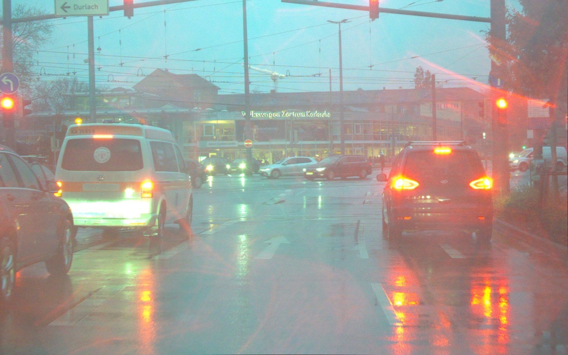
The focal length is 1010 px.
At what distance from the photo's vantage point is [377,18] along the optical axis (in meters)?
28.8

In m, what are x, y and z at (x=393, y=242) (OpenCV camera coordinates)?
(1.92, 1.18, 17.44)

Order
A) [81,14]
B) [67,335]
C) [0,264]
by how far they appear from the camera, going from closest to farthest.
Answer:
[67,335], [0,264], [81,14]

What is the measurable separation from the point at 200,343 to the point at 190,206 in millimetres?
12250

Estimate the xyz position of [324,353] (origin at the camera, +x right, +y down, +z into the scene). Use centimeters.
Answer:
(34, 140, 800)

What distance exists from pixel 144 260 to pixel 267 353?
1009 cm

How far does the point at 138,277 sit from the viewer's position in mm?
17619

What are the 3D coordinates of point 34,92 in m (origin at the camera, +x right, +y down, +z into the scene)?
(-6.94, -2.26, 28.34)

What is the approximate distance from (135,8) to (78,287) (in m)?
12.6

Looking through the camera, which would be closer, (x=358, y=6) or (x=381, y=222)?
(x=381, y=222)

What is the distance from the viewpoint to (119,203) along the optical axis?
1767 cm

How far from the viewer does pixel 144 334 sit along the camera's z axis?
57.5 ft

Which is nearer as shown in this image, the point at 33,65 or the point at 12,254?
the point at 12,254

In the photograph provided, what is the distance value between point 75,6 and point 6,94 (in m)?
3.09

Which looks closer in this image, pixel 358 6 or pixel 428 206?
pixel 428 206

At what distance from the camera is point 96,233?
17.6 m

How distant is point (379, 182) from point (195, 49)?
1241 centimetres

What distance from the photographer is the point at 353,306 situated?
1731 cm

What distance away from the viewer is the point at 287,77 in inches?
3014

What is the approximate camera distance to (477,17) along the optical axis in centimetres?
2868

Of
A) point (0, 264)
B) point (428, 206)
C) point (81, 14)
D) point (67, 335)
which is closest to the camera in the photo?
point (67, 335)

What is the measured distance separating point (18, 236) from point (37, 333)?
2.99 feet

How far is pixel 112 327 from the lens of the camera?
17576 mm
